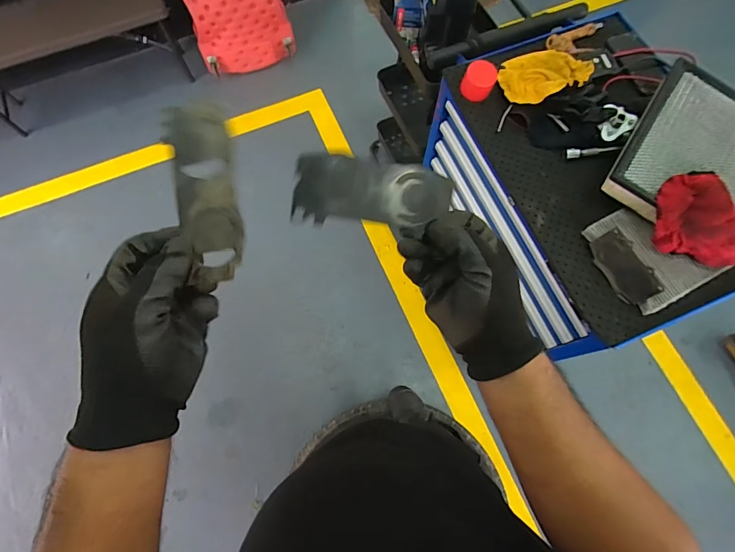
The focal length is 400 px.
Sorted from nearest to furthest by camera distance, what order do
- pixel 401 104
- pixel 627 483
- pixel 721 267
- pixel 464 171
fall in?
pixel 627 483 < pixel 721 267 < pixel 464 171 < pixel 401 104

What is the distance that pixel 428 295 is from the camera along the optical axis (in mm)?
378

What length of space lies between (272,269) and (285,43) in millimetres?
1366

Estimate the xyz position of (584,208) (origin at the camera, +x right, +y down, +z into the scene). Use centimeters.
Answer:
(43.2, -13.5, 79.7)

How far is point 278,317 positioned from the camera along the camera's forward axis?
1.68 metres

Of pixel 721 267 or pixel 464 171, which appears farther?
pixel 464 171

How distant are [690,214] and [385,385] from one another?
3.882 ft

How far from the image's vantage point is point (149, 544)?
11.40 inches

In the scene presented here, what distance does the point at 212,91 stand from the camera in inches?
90.96

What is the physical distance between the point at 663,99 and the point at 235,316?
151.9cm

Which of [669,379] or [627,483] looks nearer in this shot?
[627,483]

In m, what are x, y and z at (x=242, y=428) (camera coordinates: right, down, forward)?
(-0.500, 0.610, 1.606)

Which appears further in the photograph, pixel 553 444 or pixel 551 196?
pixel 551 196

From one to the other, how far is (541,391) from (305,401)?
141.9 centimetres

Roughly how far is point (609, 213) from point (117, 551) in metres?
0.86

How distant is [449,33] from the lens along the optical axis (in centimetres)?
112.4

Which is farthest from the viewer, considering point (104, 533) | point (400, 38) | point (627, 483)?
point (400, 38)

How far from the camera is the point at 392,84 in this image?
1607mm

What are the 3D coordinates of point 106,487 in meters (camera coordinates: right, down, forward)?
(-0.167, 0.136, 0.257)

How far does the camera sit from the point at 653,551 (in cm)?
29.4

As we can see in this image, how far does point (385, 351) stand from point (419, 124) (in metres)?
0.92

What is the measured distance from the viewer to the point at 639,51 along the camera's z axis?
90.0 centimetres

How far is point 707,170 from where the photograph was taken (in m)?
0.73
